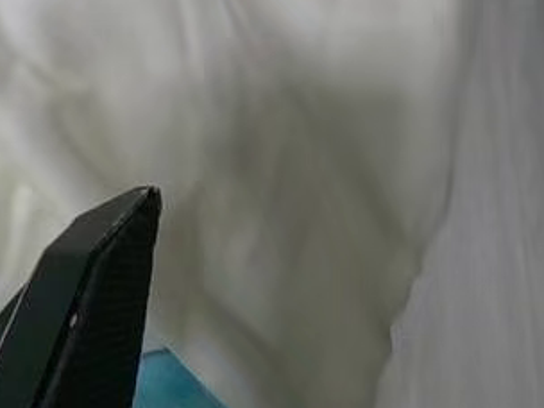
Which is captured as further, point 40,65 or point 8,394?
point 40,65

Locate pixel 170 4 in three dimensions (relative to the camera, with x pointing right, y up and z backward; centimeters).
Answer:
(-2.1, 4.1, -14.9)

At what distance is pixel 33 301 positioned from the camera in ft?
0.276

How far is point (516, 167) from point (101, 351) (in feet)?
2.372

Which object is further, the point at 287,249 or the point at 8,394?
the point at 287,249

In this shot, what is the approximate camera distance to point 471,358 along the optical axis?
2.355ft

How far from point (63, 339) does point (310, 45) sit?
110 millimetres

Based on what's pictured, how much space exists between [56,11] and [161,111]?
0.087 feet

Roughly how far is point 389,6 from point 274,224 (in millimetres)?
61

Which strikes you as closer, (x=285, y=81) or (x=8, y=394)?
(x=8, y=394)

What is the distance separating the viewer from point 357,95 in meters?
0.177

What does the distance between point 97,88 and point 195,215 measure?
1.18 inches

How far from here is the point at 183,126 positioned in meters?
0.145

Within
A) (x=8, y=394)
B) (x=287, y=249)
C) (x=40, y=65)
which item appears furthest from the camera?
(x=287, y=249)

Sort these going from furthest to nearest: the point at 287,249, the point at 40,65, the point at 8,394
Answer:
1. the point at 287,249
2. the point at 40,65
3. the point at 8,394

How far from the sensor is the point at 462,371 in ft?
2.343

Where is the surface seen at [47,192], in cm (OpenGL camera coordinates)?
(-3.8, 0.2, -12.7)

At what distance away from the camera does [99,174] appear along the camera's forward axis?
0.134m

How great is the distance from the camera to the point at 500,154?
0.749 m

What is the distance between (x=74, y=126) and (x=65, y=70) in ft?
0.033

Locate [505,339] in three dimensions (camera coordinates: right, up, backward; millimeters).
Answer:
(231, -132, -731)

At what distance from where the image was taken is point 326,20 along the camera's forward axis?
0.581 ft

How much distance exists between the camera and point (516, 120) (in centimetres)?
75.8
